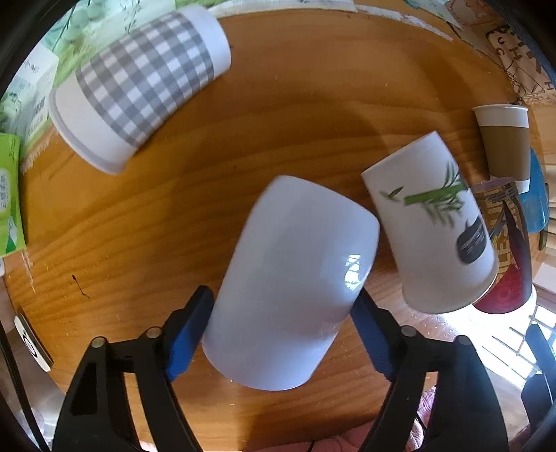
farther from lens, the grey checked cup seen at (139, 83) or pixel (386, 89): pixel (386, 89)
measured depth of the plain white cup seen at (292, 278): 8 cm
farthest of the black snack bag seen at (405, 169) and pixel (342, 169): black snack bag not visible
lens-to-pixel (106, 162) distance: 7 cm
